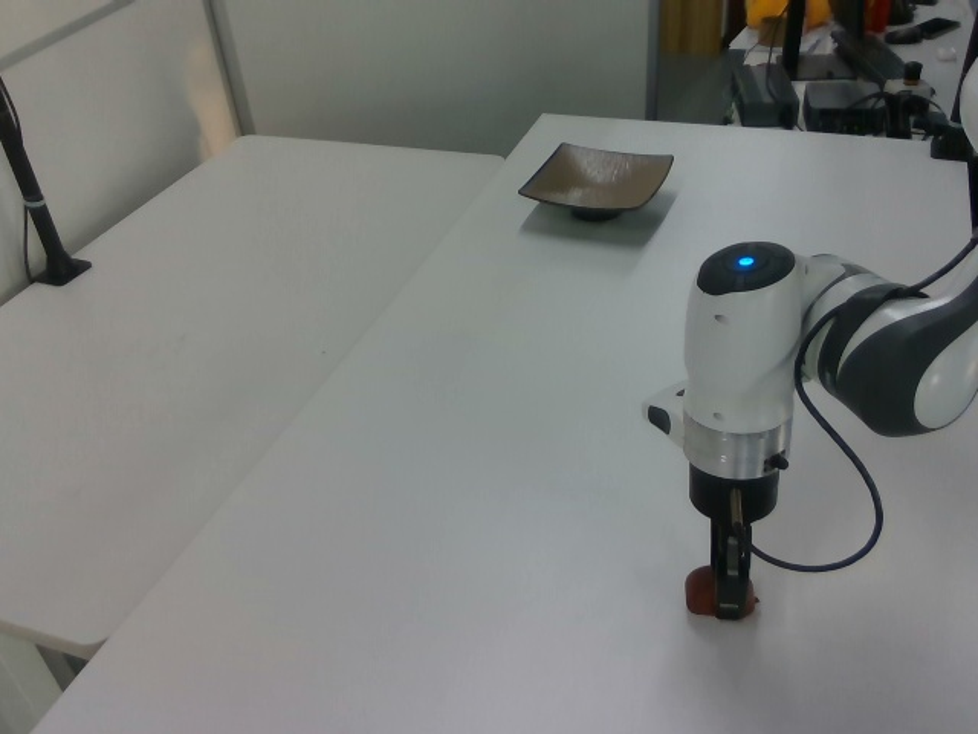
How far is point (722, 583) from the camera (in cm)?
78.6
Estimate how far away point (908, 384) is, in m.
0.65
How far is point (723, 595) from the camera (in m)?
0.80
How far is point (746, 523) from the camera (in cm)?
78.3
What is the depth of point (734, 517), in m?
0.78
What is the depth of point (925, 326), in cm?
64.9
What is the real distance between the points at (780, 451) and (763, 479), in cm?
3.5
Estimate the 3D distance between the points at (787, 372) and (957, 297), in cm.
12.6
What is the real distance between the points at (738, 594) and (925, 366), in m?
0.26
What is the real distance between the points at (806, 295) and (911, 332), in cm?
8.4
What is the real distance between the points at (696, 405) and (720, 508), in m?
0.10
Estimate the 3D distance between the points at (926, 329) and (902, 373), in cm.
3.5
